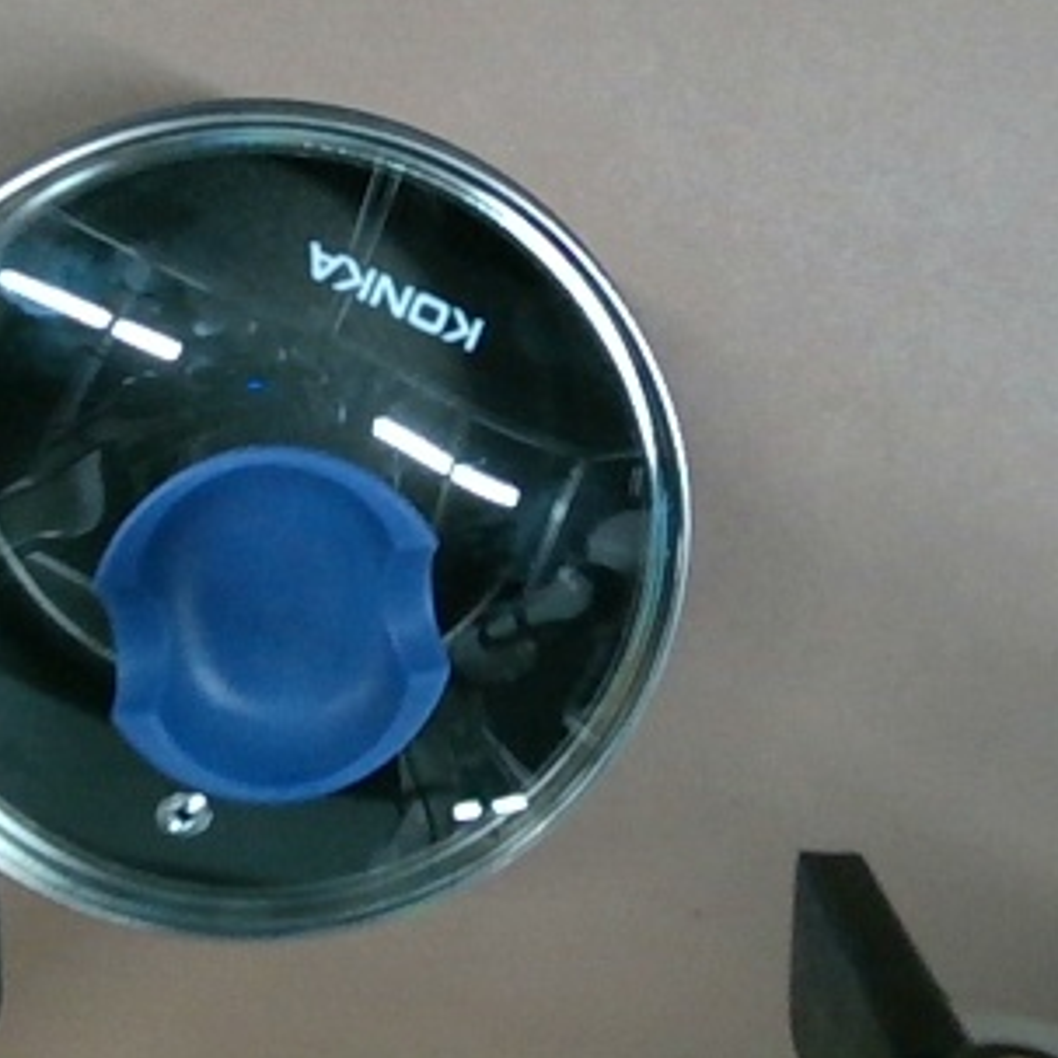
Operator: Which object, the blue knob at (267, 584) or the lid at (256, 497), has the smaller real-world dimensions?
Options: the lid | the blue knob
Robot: the blue knob
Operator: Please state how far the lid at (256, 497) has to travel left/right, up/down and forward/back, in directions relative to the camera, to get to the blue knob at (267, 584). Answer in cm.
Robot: right: 0.1 centimeters / down: 1.5 centimeters / forward: 0.7 centimeters
